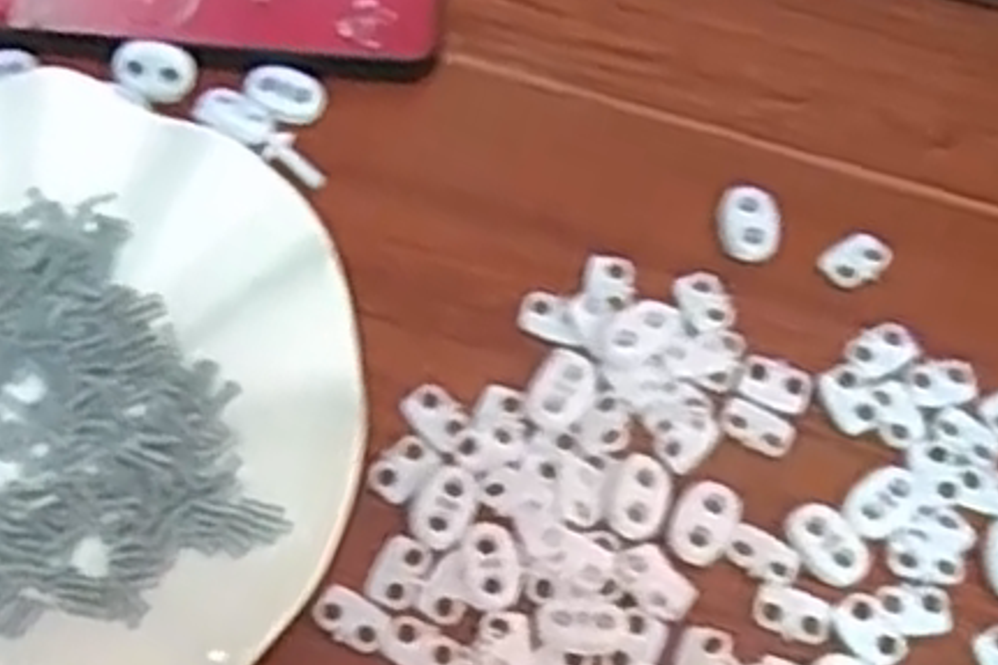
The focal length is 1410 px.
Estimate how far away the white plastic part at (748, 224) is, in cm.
40.0
